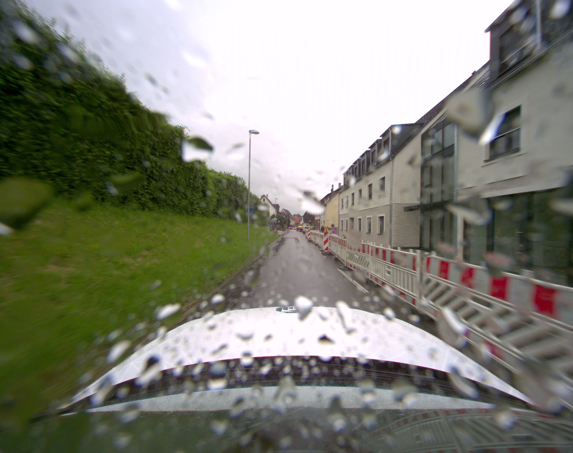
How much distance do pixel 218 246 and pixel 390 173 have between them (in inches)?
479

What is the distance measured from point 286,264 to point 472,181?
303 inches

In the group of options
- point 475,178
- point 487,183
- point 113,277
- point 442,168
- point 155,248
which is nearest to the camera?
point 113,277

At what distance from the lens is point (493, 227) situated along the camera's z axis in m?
7.22

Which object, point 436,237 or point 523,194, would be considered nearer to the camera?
point 523,194

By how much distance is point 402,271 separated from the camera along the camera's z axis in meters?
4.16

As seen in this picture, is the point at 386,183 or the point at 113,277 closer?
the point at 113,277

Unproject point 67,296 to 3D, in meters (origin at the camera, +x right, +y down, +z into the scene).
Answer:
(-3.16, 1.00, 3.04)

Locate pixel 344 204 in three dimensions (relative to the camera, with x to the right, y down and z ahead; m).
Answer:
(6.94, -2.57, 27.40)

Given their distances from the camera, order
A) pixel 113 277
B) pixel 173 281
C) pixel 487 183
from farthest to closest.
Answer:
pixel 487 183 → pixel 173 281 → pixel 113 277

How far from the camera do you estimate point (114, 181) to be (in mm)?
7169

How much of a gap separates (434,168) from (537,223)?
6.78 m

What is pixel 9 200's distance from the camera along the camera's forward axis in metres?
4.19

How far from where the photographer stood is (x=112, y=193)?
23.9 feet

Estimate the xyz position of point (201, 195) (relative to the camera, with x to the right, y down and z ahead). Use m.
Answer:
(-5.64, -1.84, 13.53)

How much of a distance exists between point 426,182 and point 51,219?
17.0 metres

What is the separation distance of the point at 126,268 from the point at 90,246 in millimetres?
844

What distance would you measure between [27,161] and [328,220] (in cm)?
4428

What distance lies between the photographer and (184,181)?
11.1 m

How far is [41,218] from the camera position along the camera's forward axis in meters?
4.12

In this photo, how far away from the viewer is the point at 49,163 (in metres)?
5.30

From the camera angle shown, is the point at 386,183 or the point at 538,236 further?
the point at 386,183

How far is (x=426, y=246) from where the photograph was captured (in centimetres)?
1403
